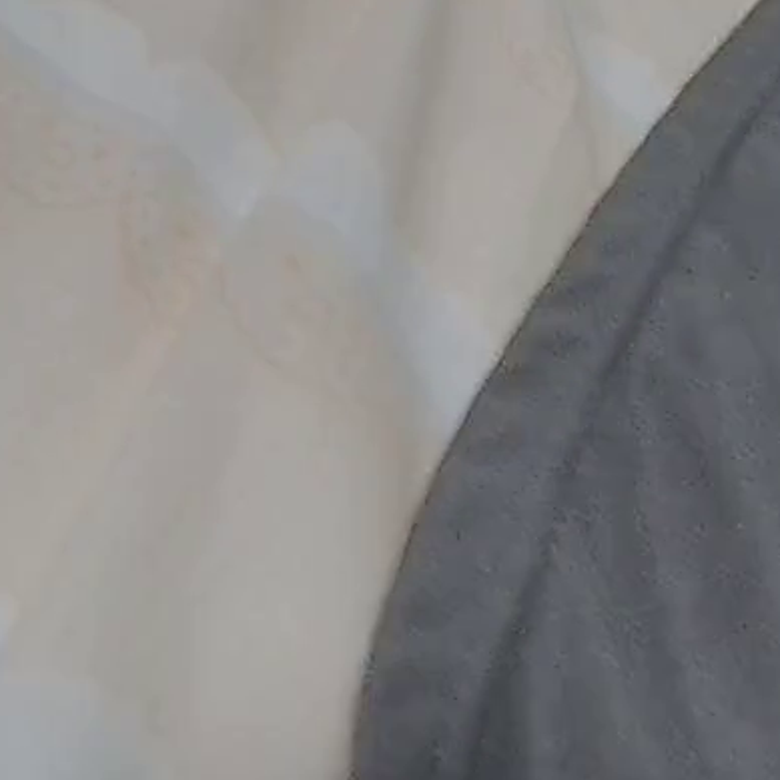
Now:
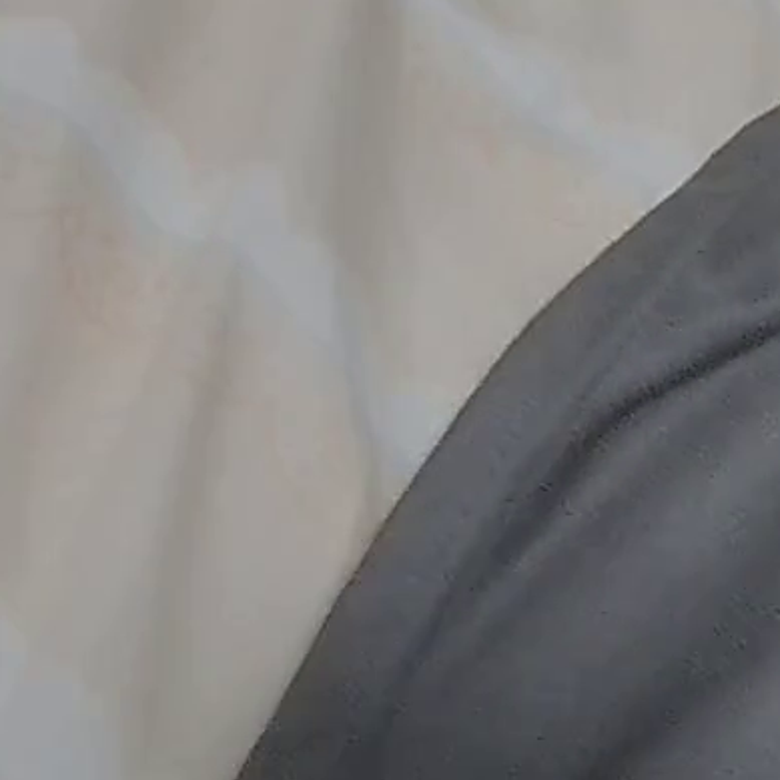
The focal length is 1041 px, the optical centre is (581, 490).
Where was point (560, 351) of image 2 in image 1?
[727, 37]
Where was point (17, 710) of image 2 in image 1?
[276, 196]
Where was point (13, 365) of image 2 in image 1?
out of view
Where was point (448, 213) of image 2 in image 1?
out of view
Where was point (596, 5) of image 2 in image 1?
out of view
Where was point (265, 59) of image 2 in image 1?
out of view
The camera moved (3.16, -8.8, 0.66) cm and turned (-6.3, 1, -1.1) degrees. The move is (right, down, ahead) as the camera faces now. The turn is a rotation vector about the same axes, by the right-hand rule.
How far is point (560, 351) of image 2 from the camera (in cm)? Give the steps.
Same point in image 1: (727, 37)
Lens distortion: too large to triangulate
Estimated depth ≈ 18.2 cm
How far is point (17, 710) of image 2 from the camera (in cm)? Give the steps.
Same point in image 1: (276, 196)
Lens distortion: too large to triangulate
Estimated depth ≈ 12.9 cm
